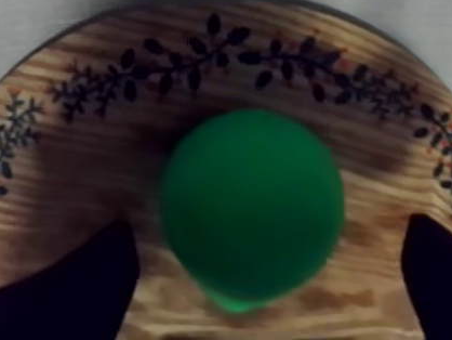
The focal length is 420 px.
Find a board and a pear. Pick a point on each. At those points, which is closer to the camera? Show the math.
Board: pixel (52, 149), depth ≈ 14.4 cm
Pear: pixel (252, 204), depth ≈ 12.3 cm
Depths: 12.3 < 14.4
Answer: pear
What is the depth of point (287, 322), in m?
0.20
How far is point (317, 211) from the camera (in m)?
0.13
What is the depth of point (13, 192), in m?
0.14
